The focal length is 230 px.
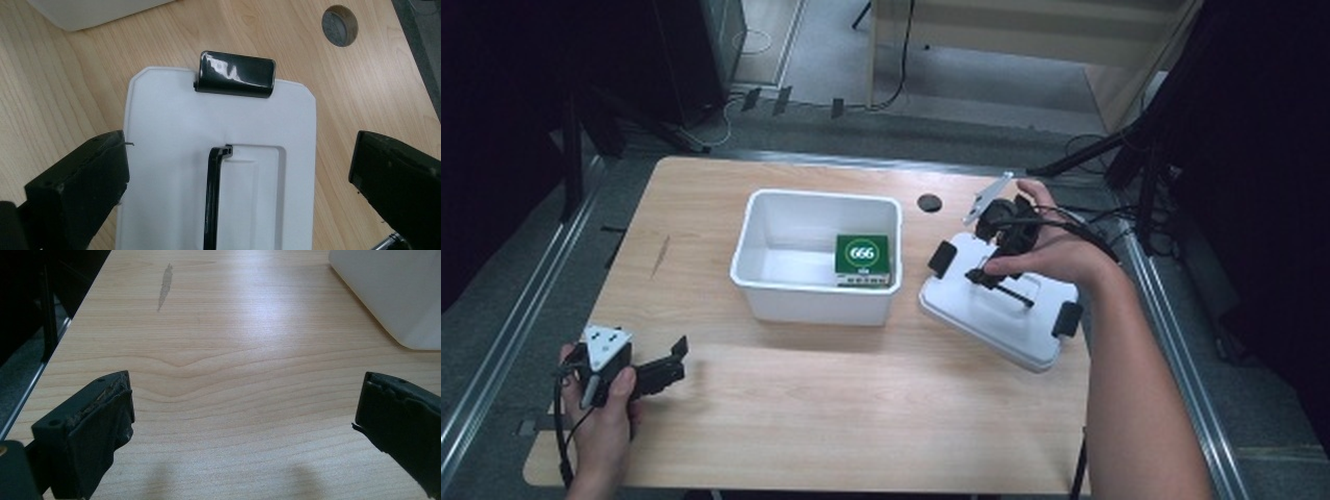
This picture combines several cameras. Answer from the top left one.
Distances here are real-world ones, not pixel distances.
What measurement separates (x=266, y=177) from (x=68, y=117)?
18.4 centimetres

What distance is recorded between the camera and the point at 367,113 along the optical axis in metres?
0.266

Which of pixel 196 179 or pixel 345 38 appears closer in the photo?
pixel 196 179

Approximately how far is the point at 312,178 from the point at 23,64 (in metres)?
0.278

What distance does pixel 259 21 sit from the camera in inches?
9.41

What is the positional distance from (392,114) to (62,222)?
1.098 feet

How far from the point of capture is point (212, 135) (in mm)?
195

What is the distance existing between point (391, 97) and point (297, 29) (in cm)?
14.5

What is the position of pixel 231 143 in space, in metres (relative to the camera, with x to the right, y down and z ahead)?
(0.011, 0.016, 0.199)

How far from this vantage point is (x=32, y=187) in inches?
2.10

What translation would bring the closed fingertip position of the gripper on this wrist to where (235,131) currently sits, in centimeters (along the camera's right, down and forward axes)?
(0.5, -0.3, 8.8)

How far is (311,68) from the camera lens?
0.251 m

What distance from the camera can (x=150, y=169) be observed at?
184 mm

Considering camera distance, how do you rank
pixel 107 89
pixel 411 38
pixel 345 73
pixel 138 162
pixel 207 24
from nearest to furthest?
1. pixel 138 162
2. pixel 107 89
3. pixel 207 24
4. pixel 345 73
5. pixel 411 38

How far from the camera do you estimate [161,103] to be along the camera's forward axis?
0.615ft

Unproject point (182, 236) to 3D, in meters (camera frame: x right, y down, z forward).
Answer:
(-0.031, 0.092, 0.188)

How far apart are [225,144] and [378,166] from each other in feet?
0.432

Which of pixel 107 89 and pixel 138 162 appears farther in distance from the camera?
pixel 107 89

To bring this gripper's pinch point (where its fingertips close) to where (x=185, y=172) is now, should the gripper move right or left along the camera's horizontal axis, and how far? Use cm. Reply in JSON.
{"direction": "left", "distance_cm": 3.7}

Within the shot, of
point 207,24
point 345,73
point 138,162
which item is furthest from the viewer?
point 345,73

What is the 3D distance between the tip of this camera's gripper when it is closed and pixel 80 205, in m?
0.071

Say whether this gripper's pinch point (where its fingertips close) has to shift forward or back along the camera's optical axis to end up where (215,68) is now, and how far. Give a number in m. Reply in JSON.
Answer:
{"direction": "forward", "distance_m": 0.072}

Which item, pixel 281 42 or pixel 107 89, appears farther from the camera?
pixel 281 42

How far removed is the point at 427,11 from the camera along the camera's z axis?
1.129m

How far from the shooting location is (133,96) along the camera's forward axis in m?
0.184

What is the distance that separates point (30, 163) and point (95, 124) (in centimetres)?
6.0

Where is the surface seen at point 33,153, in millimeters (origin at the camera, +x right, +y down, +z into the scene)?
(-157, 24, 189)
